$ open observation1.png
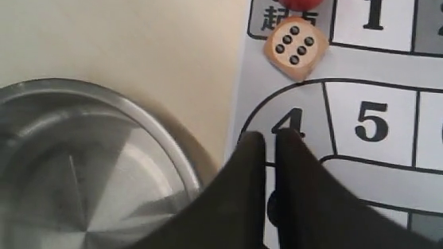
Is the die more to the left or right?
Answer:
Right.
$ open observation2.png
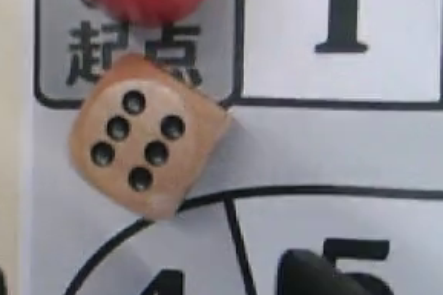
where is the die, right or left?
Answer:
Left.
